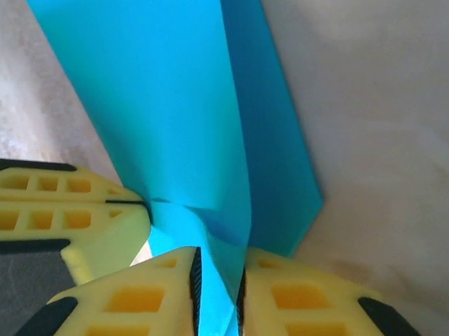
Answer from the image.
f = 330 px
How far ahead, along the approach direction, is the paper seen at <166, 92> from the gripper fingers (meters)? Roughly 0.031 m.
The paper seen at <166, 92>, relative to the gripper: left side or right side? Easy: left.
